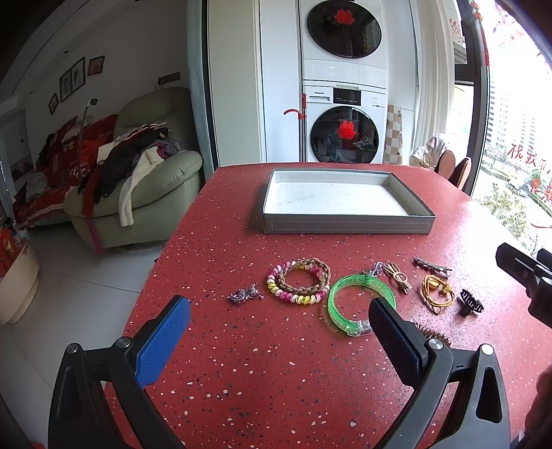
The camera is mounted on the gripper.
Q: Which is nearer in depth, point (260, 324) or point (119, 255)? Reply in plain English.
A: Point (260, 324), by the look of it.
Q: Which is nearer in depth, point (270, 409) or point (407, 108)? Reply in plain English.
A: Point (270, 409), by the look of it.
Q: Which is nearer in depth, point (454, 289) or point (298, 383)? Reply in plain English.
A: Point (298, 383), by the look of it.
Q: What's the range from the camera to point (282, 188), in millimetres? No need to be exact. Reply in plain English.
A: Somewhere near 462 mm.
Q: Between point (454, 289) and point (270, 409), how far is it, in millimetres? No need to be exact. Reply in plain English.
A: Just about 267 mm.
